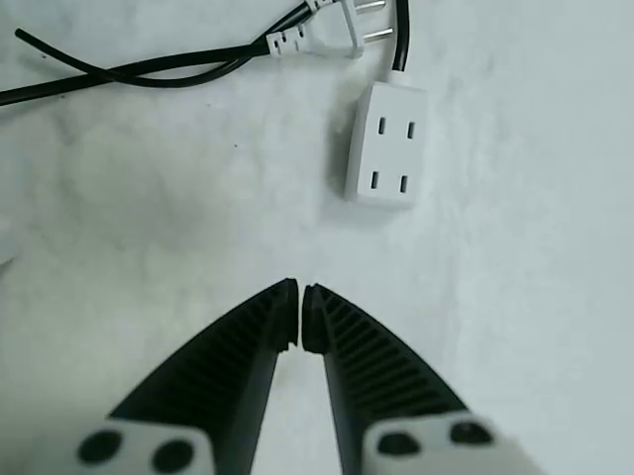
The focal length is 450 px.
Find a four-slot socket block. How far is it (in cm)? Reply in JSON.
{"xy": [384, 142], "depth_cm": 17.8}
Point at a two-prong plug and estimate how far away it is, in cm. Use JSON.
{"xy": [311, 37], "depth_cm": 18.5}
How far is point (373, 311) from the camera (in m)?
0.20
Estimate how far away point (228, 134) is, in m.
0.19
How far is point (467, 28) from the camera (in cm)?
20.1
